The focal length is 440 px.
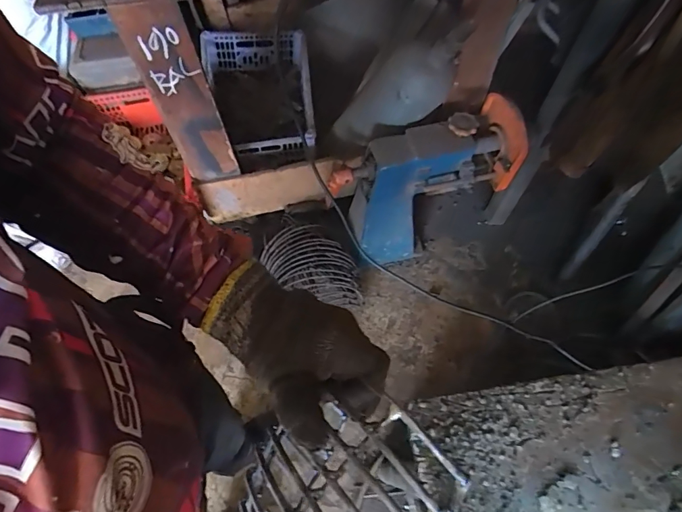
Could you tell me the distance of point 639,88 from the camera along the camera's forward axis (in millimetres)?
690

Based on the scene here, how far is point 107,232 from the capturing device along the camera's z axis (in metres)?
0.305

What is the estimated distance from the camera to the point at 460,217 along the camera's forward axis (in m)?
1.428

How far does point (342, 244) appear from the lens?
1195 mm

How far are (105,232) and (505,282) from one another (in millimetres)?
1170

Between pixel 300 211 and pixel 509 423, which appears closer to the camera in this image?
pixel 509 423

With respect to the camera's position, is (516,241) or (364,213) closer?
(364,213)

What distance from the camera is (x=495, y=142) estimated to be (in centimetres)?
102.7

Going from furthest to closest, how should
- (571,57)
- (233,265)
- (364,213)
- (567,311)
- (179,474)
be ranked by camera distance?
1. (567,311)
2. (364,213)
3. (571,57)
4. (233,265)
5. (179,474)

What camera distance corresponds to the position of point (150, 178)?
329 mm

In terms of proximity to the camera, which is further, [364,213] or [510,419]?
[364,213]

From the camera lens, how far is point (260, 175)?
113.9 cm

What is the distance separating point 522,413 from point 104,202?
319mm

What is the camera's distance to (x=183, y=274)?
319 mm

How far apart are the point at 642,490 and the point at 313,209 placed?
1.103 meters

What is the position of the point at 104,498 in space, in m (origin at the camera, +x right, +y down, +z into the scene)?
(-0.108, 0.110, 0.199)

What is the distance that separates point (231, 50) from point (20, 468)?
1.448m

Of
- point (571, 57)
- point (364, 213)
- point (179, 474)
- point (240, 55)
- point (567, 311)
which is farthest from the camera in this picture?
point (240, 55)

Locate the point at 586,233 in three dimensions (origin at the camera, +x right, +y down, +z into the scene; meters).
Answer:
(0.627, -0.058, 1.115)

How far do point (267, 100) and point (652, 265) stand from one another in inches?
43.53

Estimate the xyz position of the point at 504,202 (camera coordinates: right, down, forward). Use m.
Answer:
(0.490, -0.159, 1.306)

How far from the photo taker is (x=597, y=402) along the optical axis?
0.968 ft

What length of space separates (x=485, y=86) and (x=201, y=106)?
66.7 cm
